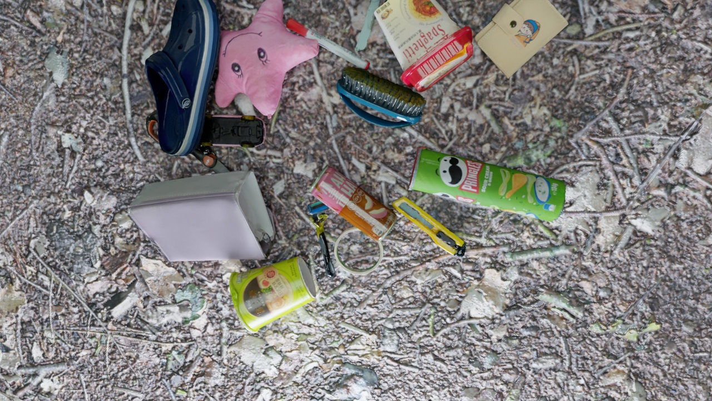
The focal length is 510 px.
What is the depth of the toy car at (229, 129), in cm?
85.0
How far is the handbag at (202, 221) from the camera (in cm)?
85.6
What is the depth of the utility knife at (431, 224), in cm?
86.3
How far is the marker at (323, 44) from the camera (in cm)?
80.8
